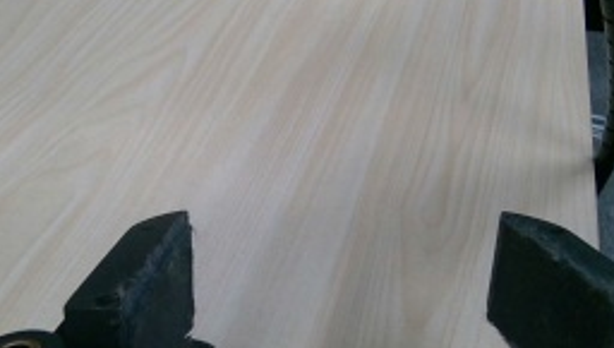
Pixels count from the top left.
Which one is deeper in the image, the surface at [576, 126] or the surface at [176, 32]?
The surface at [176, 32]
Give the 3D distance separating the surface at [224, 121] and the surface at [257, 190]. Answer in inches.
About 2.1 inches
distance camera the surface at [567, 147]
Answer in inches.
About 10.6 inches
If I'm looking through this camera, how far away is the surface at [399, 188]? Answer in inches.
About 9.7 inches
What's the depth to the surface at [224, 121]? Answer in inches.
About 11.0 inches
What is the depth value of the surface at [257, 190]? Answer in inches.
About 9.6 inches
